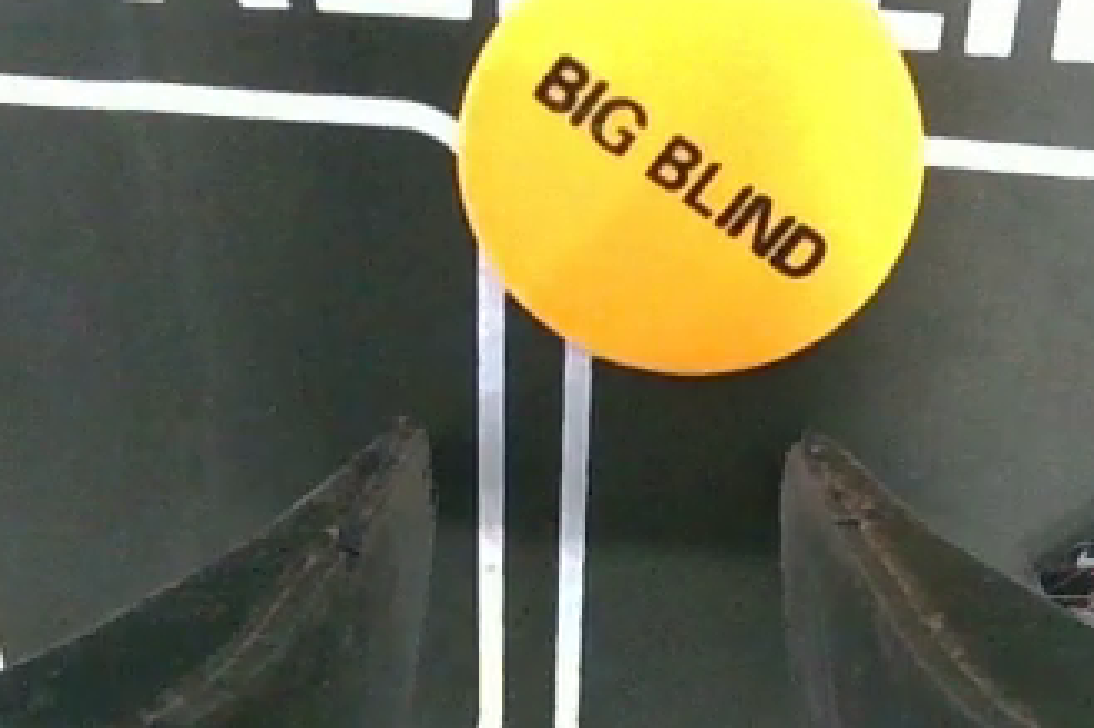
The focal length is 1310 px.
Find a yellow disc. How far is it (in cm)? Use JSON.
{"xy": [689, 134], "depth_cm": 13.2}
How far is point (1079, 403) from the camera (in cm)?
14.5
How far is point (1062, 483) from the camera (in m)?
0.15
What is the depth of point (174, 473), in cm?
16.0
